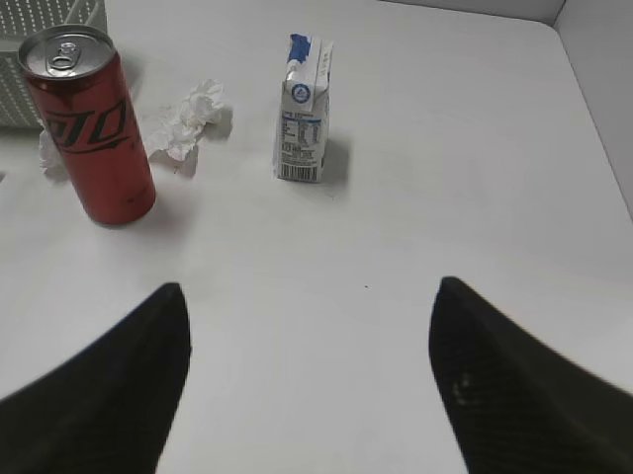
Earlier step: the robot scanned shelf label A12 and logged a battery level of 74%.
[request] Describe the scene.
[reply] A red can and a small drink carton stand on a white table, with crumpled white tissue between them. Part of a grey basket shows in the top left corner. Two dark gripper fingers reach in from the bottom of the view.
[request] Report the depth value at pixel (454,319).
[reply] ~10.4 cm.
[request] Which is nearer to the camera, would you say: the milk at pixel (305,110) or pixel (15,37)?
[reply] The milk at pixel (305,110).
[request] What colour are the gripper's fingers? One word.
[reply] Black
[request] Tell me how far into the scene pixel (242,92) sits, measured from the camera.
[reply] ~49.1 cm.
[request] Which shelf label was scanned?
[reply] The scanned shelf label was A12.
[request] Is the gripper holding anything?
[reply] No, the gripper isn't holding anything.
